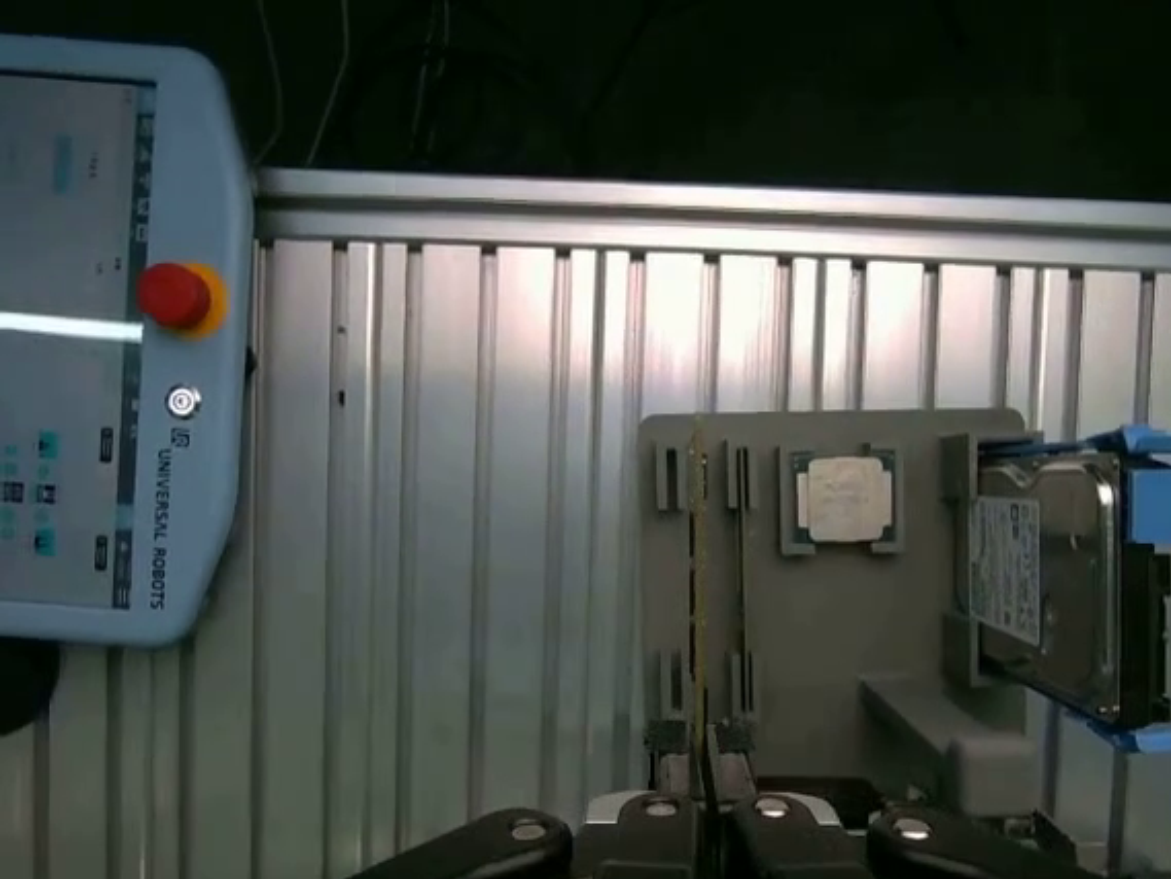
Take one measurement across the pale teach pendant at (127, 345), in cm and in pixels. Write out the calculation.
True size ≈ 29.6 cm
Opposite edges: (127, 44), (127, 645)
Size in the image = 645 - 44 = 601 px
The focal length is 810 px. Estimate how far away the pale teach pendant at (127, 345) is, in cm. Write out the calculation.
Distance = focal length * true size / size in the image = 810 * 29.6 / 601 = 39.9 cm
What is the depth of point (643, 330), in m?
0.437
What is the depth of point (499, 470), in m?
0.437
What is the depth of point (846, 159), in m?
1.233
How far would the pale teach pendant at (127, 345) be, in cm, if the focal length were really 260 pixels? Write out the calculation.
Distance = focal length * true size / size in the image = 260 * 29.6 / 601 = 12.8 cm
